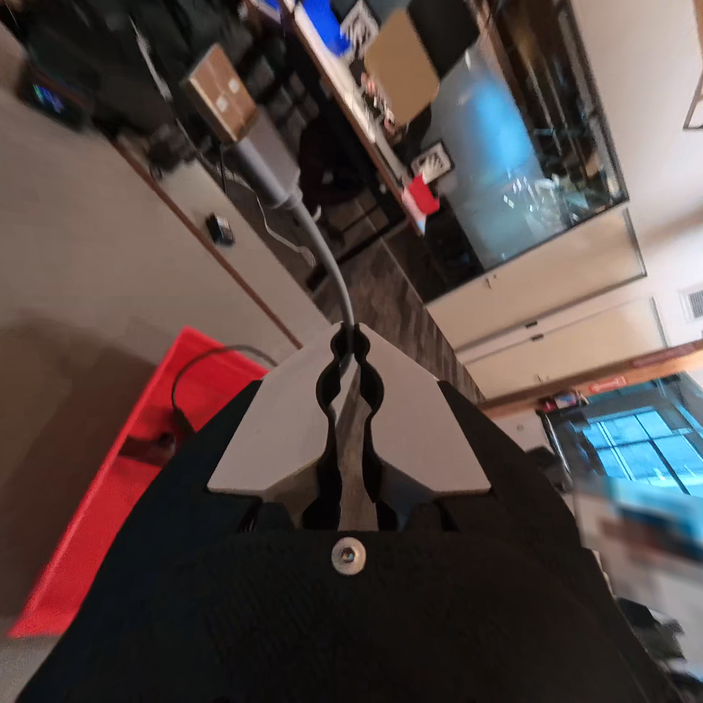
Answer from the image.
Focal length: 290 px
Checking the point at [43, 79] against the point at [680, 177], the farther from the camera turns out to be the point at [680, 177].
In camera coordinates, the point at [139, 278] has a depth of 0.460 meters.
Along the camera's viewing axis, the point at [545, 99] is 2.871 meters out.
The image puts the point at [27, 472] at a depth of 0.294 meters.
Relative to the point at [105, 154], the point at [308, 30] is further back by 0.880 meters.
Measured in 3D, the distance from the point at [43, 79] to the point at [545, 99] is 3.968 meters.
